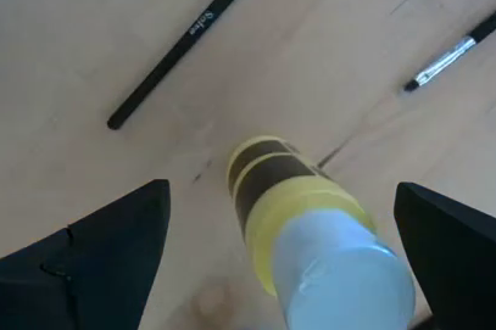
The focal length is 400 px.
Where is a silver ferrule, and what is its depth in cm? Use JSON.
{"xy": [453, 54], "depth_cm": 17.3}
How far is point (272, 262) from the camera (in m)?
0.092
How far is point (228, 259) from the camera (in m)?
0.178
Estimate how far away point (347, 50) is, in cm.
16.9
